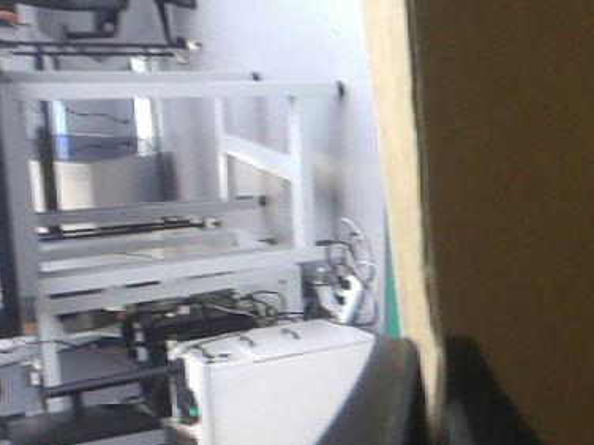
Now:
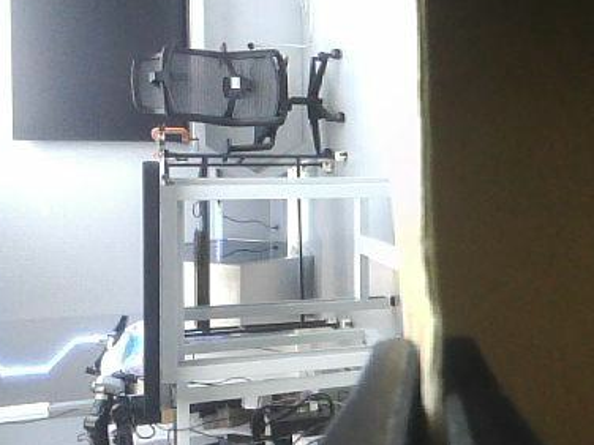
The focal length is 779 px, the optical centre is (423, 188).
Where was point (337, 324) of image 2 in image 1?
[202, 224]
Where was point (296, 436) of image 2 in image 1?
[170, 342]
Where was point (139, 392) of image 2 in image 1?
out of view
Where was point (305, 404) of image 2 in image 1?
[176, 308]
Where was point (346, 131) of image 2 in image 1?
[199, 18]
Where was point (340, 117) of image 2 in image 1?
[191, 2]
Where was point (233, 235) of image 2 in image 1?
[78, 131]
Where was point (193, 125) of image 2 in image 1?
[21, 8]
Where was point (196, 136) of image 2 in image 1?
[26, 21]
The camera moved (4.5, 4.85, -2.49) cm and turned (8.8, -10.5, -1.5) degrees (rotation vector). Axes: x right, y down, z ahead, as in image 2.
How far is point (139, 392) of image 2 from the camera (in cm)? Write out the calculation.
Same point in image 1: out of view, so can't triangulate
Depth ≈ 236.5 cm
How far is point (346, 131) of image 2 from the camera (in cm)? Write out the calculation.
Same point in image 1: (199, 18)
Lens distortion: small
Corrected for the turn = (199, 18) rotated by (-8.8, 10.5, 1.5) degrees = (353, 140)
Parallax in y = 140 − 131 = 9 px, too small to triangulate
Depth ≈ 391.3 cm
